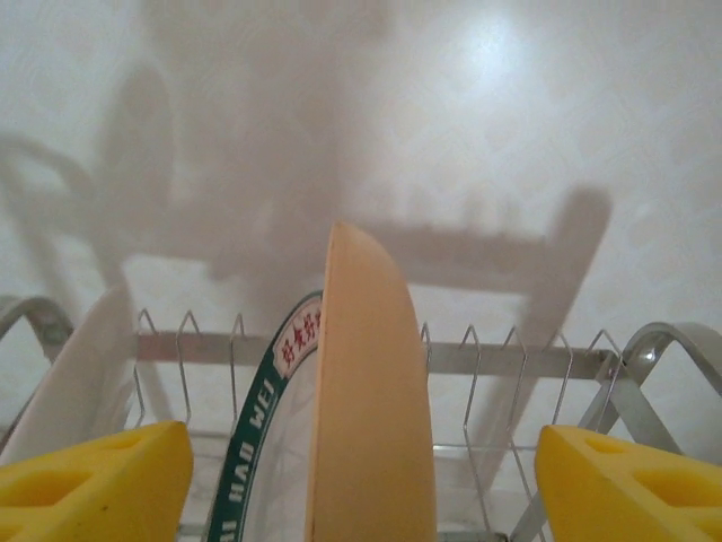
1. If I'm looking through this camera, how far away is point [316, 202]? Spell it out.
Thirty-five centimetres
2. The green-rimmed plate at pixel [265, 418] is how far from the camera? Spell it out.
Twenty-five centimetres
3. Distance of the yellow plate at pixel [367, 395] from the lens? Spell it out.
Nine centimetres
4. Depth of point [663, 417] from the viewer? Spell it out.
Forty-seven centimetres
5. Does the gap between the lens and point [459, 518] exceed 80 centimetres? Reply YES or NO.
NO
